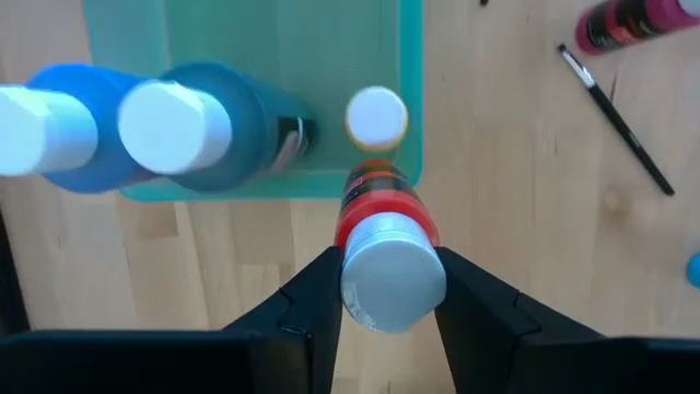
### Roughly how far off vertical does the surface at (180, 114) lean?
82 degrees.

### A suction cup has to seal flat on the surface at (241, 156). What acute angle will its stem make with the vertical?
43 degrees.

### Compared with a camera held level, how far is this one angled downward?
79 degrees.

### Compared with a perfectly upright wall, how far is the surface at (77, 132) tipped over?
8 degrees.

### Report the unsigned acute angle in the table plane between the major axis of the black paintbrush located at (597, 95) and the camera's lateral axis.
50 degrees.

